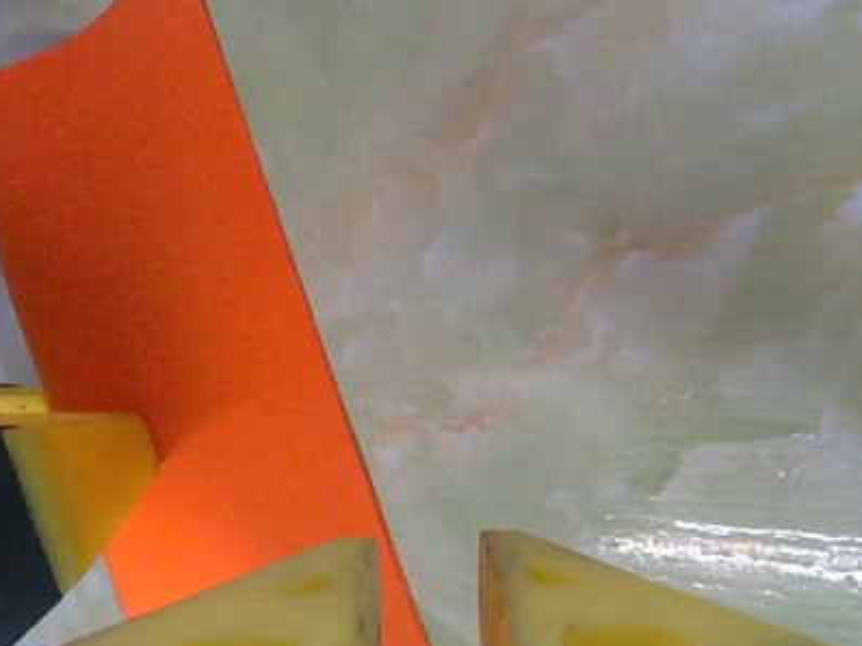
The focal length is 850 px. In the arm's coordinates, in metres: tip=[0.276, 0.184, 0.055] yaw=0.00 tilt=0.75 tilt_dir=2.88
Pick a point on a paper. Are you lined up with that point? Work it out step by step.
Paper: pixel (146, 265)
Where the gripper would land, going straight down: (624, 431)
Gap right in the image ≈ -0.118 m
Gap up in the image ≈ 0.006 m
Image right, in the arm's axes = (cos(yaw), sin(yaw)) = (cos(0.00), sin(0.00)) = (1.000, 0.000)
Image up, in the arm's axes = (-sin(yaw), cos(yaw)) = (0.000, 1.000)
Move = gap right × image right + gap up × image up = -0.118 × (1.000, 0.000) + 0.006 × (0.000, 1.000) = (-0.118, 0.006) m
New position = tip + move = (0.276, 0.184) + (-0.118, 0.006) = (0.158, 0.190) m
Distance to move = √((-0.118)² + 0.006²) = 0.118 m
Lined up (within 0.02 m)? 0.118 ≥ 0.02, so no
